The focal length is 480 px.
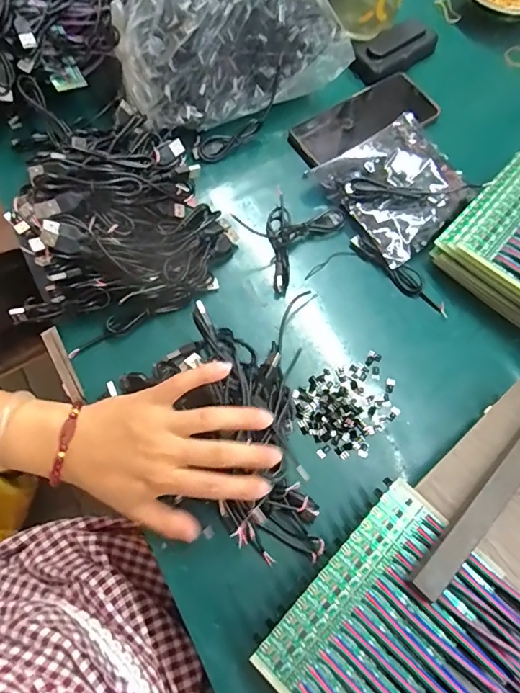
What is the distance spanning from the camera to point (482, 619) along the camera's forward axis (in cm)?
33.6

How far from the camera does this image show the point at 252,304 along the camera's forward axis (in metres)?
0.461

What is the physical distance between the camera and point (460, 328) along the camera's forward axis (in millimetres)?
459

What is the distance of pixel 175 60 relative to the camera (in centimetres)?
45.9

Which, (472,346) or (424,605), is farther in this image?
(472,346)

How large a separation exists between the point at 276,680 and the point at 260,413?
0.174 metres

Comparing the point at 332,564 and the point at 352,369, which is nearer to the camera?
the point at 332,564

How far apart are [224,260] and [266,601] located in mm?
298

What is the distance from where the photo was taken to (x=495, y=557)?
0.353 metres

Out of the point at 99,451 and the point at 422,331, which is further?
the point at 422,331

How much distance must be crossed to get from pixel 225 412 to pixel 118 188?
21.6 centimetres

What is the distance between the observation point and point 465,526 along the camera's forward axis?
34.4 cm

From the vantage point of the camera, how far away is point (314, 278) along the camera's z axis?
47.1 centimetres

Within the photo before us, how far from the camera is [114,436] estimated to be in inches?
13.81

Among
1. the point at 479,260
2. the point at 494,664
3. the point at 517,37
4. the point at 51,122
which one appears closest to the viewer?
the point at 494,664

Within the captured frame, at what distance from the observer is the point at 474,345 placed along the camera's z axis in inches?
17.82

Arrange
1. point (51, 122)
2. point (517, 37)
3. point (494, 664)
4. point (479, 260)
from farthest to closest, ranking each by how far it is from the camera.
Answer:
point (517, 37)
point (51, 122)
point (479, 260)
point (494, 664)

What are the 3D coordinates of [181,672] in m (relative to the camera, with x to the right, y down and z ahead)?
(-0.065, 0.271, 0.401)

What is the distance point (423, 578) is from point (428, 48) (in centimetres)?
57.0

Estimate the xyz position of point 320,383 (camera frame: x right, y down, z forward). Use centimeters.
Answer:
(5.4, 3.3, 42.9)

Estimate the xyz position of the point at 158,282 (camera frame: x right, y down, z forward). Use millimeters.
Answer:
(-91, -58, 432)

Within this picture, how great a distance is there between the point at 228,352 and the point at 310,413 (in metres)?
0.090

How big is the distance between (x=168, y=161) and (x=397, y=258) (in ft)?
0.783
